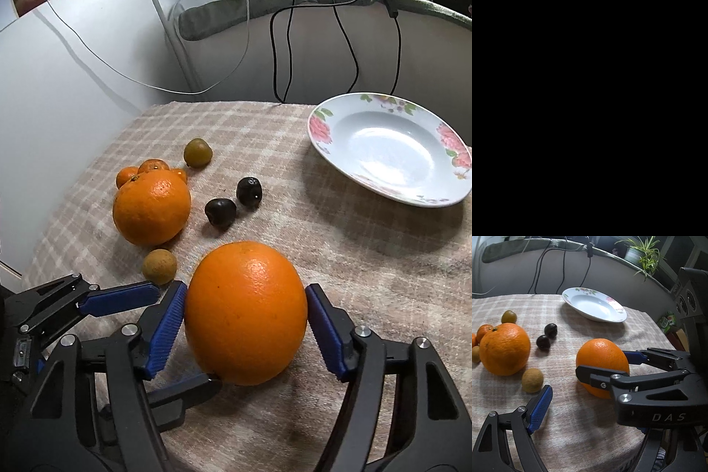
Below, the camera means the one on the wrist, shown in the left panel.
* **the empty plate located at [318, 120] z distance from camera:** 19 cm
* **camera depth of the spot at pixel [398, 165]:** 16 cm
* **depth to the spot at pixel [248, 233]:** 18 cm
